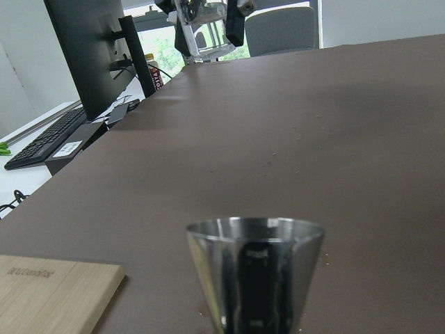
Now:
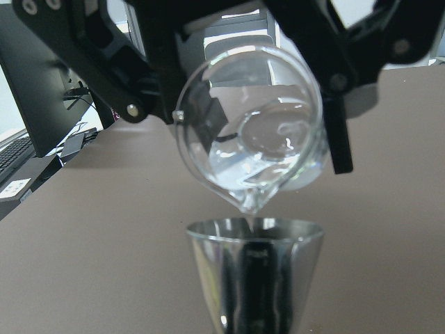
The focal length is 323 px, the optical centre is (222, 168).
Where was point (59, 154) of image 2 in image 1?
[106, 122]
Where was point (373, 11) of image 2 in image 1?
out of view
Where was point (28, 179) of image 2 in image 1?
[80, 141]
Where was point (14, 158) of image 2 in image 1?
[68, 126]
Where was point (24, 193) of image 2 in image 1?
[77, 153]
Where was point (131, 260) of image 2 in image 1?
[166, 203]
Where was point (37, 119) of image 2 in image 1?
[88, 86]
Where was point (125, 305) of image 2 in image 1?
[159, 235]
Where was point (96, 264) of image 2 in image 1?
[136, 205]
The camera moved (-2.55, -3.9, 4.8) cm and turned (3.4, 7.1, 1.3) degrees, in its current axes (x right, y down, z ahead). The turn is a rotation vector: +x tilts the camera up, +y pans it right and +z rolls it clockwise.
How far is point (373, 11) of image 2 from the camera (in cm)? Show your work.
Same point in image 1: out of view, so can't triangulate
Estimated depth ≈ 11.2 cm
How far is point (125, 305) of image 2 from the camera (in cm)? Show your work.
Same point in image 1: (159, 235)
Lens distortion: small
Corrected for the turn = (159, 235) rotated by (-3.4, -7.1, -1.3) degrees = (117, 260)
Disparity in y = 260 - 305 = -45 px
Pixels from centre = 260 - 168 = 92 px
Depth = (focal length × move down - pixels from centre × move ahead) / disparity = (323 × (-3.9) - 92 × 4.8) / (-45) = (-1259.7 - 441.6) / (-45) = -1701.3 / (-45) = 37.8 cm
